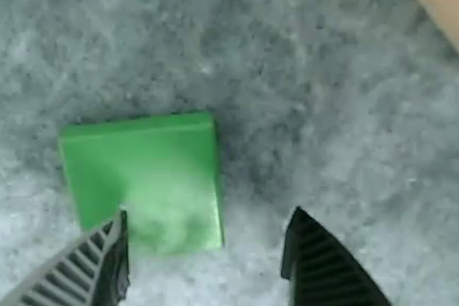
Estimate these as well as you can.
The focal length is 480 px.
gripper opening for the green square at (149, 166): 3.6 centimeters.
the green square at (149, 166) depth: 11.8 centimeters.
